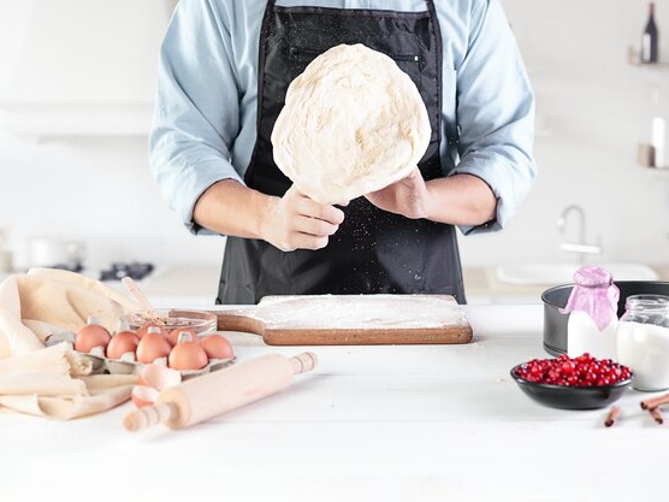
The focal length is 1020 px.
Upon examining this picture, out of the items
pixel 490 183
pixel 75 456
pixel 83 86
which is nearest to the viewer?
pixel 75 456

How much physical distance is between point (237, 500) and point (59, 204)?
139 inches

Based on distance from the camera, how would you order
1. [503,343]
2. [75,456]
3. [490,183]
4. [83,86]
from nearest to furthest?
[75,456]
[503,343]
[490,183]
[83,86]

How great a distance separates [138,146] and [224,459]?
133 inches

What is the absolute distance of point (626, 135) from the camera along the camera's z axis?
14.1 ft

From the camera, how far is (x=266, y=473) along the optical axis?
1.12 m

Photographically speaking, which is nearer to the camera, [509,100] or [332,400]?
[332,400]

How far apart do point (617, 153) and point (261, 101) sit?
2.56m

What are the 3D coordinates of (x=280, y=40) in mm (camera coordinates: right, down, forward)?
(-113, -445, 2146)

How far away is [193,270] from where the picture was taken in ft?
14.0

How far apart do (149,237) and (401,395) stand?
317 cm

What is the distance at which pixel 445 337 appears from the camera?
1.67m

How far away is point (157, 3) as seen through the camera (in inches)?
154

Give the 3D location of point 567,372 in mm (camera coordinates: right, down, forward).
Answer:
(304, 159, 1324)

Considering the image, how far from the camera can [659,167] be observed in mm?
4157

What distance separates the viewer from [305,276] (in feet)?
7.20

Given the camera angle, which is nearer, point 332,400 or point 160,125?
point 332,400

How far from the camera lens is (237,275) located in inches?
90.7

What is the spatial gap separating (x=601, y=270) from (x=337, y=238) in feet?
2.68

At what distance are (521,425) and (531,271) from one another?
302 cm

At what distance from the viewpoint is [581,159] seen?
4320 millimetres

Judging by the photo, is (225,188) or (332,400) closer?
(332,400)

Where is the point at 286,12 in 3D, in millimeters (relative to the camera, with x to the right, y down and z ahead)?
(-100, -503, 2143)
